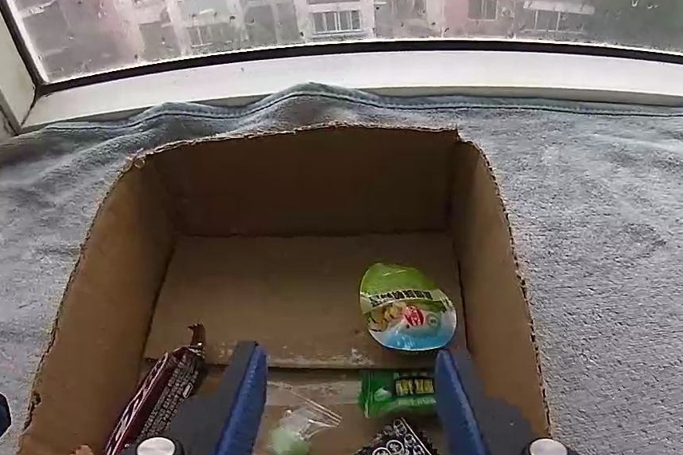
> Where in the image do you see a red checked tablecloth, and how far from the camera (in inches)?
This photo doesn't show any red checked tablecloth.
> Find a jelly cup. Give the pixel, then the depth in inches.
(x=408, y=307), 8in
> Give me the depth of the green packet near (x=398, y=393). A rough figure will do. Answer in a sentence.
In this image, the depth of the green packet near (x=398, y=393) is roughly 8in.
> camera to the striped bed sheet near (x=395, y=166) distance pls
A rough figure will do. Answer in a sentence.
No striped bed sheet in view, so I can't say.
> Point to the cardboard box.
(x=520, y=335)
